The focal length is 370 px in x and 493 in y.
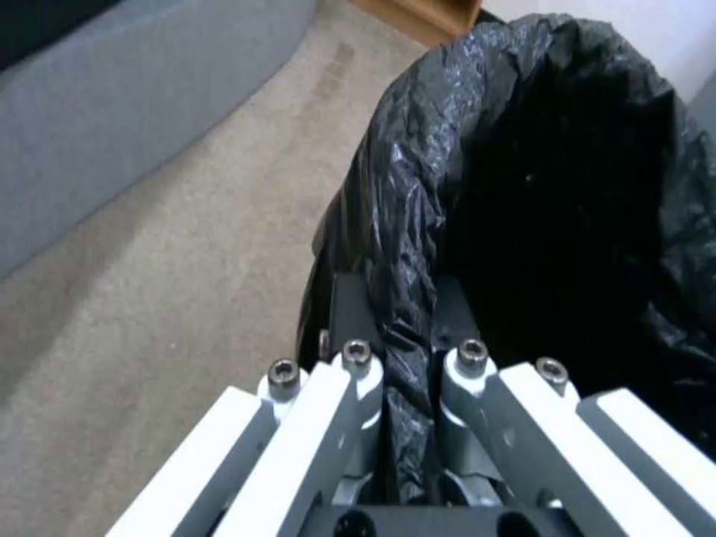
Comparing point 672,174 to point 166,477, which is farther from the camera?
point 672,174

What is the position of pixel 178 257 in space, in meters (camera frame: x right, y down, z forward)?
(-0.240, -0.010, 0.482)

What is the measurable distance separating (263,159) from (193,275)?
0.706 feet

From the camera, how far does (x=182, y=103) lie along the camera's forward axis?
0.528 m

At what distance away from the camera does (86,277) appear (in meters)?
0.430

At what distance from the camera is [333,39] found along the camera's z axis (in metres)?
0.916

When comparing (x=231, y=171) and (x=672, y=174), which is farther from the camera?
(x=231, y=171)

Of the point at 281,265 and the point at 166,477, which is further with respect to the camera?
the point at 281,265

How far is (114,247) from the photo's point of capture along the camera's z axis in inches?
18.06

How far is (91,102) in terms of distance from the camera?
0.399 m

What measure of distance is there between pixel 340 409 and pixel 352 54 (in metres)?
0.937

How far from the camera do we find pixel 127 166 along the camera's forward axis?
48.2cm

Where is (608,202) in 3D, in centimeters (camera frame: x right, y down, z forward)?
(13.3, -2.6, 19.4)

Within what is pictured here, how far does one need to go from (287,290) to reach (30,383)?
0.282 metres

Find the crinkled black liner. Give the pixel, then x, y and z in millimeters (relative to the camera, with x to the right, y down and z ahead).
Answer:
(418, 223), at (17, -10, 108)

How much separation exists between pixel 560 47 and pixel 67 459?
1.499ft

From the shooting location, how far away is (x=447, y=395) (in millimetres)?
93

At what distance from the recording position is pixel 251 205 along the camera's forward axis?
56.8 cm
